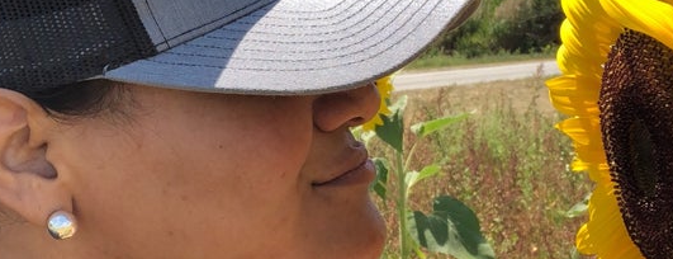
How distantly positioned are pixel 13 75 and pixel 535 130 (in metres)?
5.51

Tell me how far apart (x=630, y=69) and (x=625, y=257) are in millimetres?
247

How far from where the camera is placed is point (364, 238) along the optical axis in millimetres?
1081

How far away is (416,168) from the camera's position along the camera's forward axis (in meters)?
4.39

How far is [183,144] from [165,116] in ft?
0.11

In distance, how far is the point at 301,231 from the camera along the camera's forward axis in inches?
40.9

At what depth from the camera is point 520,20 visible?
2598cm

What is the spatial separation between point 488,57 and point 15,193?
23.8 m

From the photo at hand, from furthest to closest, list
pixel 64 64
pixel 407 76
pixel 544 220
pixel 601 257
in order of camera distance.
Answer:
pixel 407 76 > pixel 544 220 > pixel 601 257 > pixel 64 64

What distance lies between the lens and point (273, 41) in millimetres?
1022

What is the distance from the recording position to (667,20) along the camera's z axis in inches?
40.7

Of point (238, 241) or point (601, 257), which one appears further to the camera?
point (601, 257)

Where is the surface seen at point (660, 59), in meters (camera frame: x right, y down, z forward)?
(0.37, -0.08, 1.13)

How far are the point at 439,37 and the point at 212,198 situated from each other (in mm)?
294

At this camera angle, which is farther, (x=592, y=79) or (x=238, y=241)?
(x=592, y=79)

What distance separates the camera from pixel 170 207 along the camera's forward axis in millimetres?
997

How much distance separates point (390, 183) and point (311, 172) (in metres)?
2.99

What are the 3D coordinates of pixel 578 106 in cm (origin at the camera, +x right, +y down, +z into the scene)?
(32, -3, 133)

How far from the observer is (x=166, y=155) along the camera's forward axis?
99 cm

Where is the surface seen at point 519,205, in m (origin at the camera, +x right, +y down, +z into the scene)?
(0.72, 0.30, 3.94)

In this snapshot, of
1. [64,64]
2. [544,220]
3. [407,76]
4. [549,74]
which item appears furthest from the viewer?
[407,76]

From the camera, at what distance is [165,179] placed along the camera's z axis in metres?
0.99

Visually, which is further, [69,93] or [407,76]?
[407,76]
